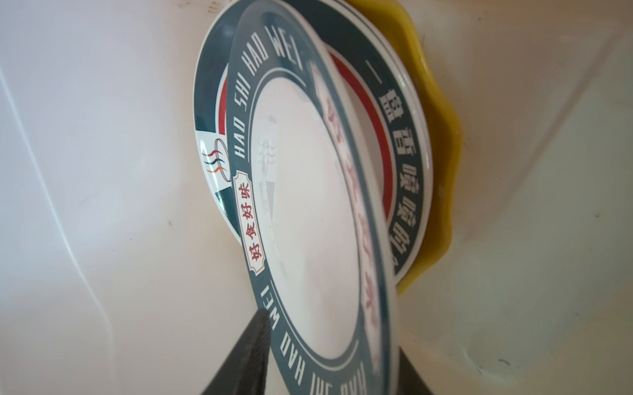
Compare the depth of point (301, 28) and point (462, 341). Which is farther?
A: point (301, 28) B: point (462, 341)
B
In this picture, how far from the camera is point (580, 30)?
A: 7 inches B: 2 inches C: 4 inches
C
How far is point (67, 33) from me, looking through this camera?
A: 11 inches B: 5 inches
B
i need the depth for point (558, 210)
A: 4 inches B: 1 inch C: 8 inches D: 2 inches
A
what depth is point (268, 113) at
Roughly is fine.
5 inches
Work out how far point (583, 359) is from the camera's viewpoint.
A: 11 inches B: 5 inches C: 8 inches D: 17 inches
B
